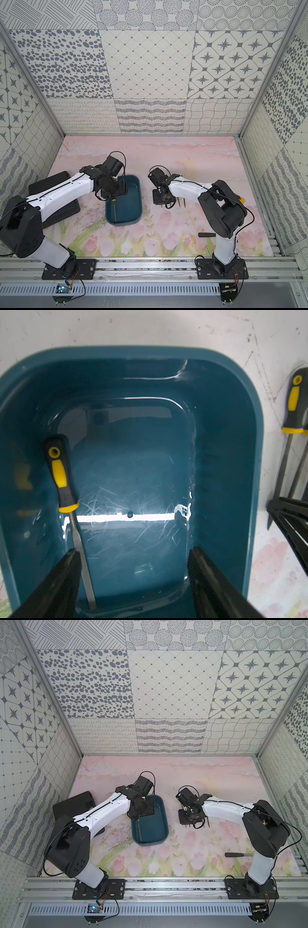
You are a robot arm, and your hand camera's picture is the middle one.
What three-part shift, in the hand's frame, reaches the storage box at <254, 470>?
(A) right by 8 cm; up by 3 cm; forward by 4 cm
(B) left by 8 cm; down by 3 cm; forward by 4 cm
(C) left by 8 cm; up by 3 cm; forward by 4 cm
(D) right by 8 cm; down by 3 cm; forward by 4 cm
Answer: A
